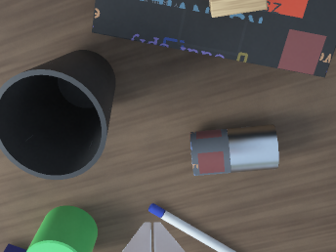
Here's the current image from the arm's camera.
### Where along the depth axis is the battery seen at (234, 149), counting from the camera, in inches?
12.3 in

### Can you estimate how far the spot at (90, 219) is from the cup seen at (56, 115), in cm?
10.7 cm

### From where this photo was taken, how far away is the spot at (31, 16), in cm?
31.7 cm

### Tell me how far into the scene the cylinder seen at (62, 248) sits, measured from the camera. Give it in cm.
32.7 cm

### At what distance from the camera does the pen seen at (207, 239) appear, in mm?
371 mm

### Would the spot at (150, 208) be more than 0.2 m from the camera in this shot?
yes

